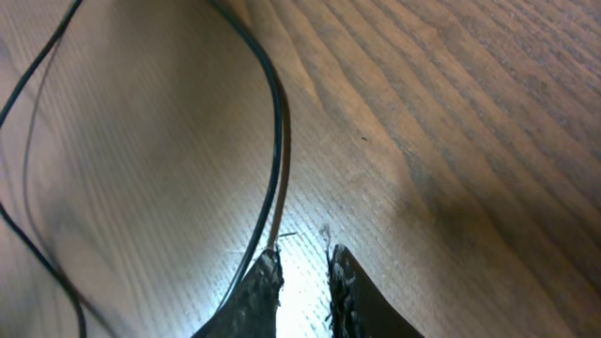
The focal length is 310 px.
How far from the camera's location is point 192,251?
19.2 cm

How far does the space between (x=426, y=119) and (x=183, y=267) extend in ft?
0.550

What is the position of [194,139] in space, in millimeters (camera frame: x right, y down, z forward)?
(-69, -19, 204)

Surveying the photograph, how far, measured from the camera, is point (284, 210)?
0.570ft

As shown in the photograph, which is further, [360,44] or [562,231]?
[360,44]

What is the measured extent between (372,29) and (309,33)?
0.038 m

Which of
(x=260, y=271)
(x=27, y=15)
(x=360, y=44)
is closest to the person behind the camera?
(x=260, y=271)

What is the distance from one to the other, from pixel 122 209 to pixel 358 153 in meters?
0.172

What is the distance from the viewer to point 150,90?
8.85 inches

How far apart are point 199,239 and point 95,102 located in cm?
15.2

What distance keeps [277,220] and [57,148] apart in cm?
21.3

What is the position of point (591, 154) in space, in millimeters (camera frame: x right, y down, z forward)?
(124, -5, 127)

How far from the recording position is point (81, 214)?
234mm

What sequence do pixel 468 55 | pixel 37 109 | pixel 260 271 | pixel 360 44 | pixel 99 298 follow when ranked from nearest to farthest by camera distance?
pixel 260 271
pixel 468 55
pixel 360 44
pixel 99 298
pixel 37 109

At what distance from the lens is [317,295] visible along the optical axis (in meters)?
0.160

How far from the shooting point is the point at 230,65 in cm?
20.1

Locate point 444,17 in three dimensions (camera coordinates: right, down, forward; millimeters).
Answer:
(76, -78, 156)

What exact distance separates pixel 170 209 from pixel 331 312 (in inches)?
6.64

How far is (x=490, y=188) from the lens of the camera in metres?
0.139

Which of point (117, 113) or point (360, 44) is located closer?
point (360, 44)

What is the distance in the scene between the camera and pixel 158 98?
0.221 meters

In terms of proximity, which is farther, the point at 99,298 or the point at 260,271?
the point at 99,298

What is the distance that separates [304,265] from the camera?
0.541 feet
